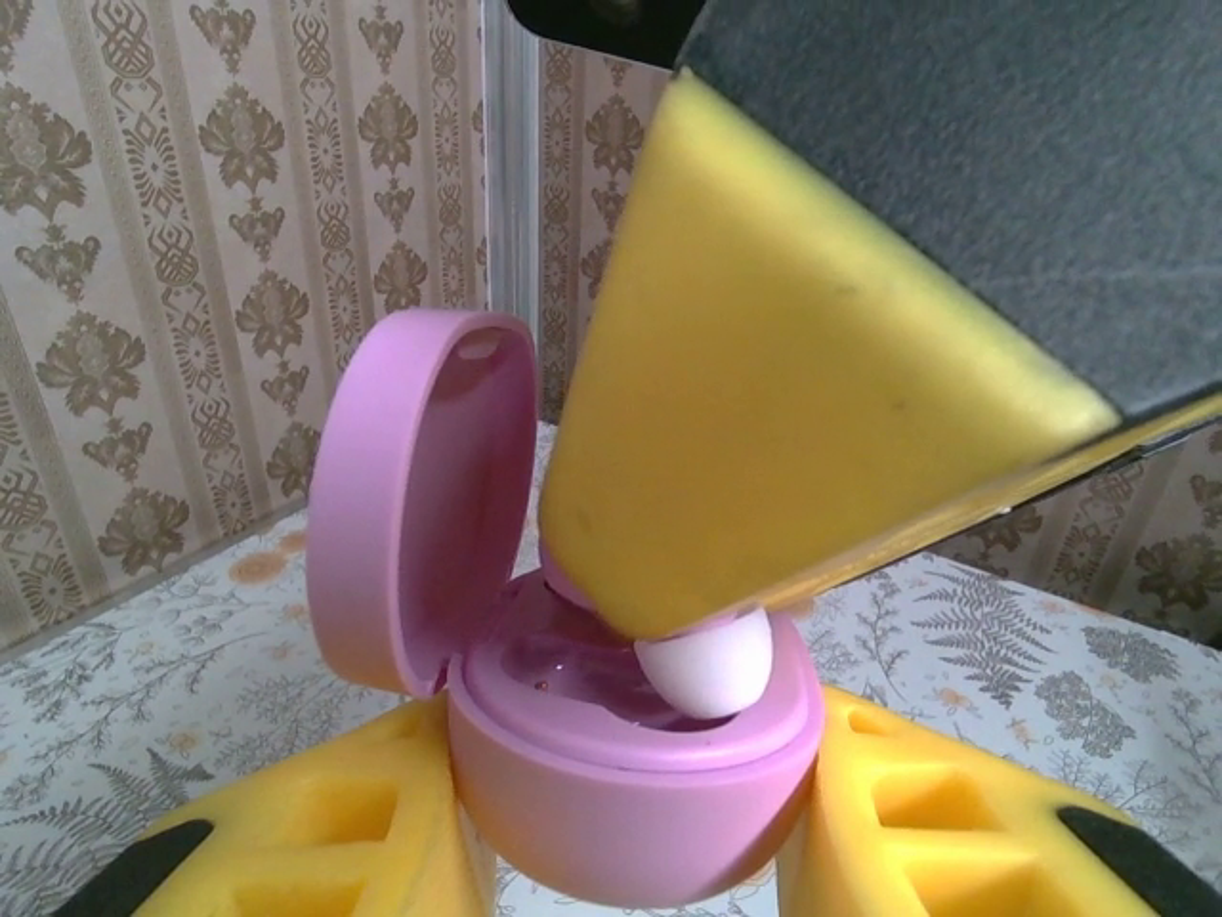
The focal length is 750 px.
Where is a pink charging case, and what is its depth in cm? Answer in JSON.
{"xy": [625, 803], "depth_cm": 6.1}
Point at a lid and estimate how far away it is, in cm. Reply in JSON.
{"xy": [434, 549], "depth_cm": 8.9}
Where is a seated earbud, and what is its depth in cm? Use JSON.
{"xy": [711, 669], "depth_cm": 6.5}
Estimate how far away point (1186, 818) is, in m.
0.422
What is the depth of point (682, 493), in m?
0.054
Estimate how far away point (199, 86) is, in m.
0.512
